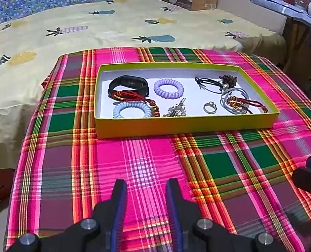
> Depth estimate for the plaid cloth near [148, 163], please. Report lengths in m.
I'd estimate 0.233 metres.
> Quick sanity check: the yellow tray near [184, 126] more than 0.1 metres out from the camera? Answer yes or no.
yes
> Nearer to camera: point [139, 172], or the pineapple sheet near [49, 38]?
Pretty sure it's point [139, 172].
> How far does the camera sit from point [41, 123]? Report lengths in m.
0.263 metres.
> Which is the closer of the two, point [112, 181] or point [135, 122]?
Point [112, 181] is in front.
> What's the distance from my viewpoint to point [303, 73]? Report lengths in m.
Its depth is about 1.067 metres.
